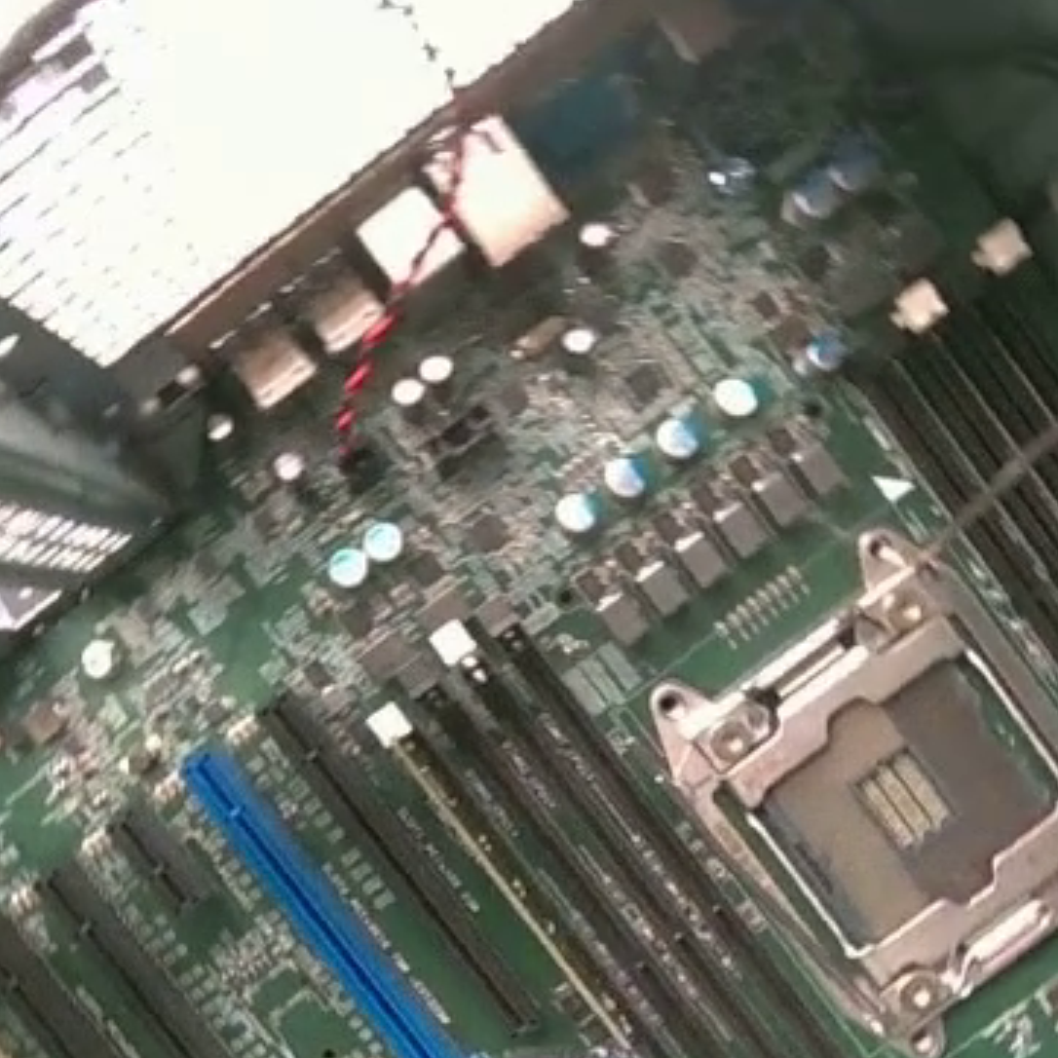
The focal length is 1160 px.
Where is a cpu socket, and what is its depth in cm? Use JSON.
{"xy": [895, 781], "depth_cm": 25.1}
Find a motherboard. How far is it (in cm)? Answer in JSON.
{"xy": [752, 679], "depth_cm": 24.4}
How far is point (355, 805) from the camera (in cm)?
24.2
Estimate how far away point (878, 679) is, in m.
0.244
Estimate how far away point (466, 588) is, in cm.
24.8
